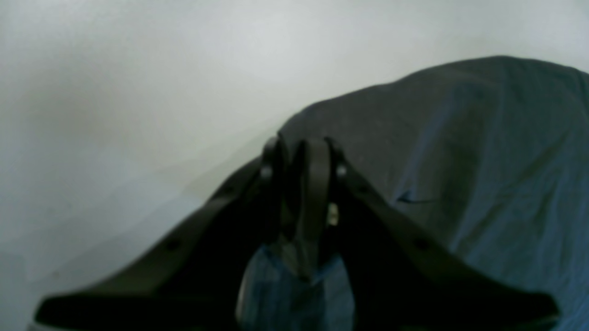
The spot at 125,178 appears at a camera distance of 0.109 metres.
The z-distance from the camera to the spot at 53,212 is 0.104 metres.
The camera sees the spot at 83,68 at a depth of 0.102 metres.
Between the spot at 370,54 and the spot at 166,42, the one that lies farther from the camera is the spot at 370,54.
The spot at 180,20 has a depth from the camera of 0.108 metres.
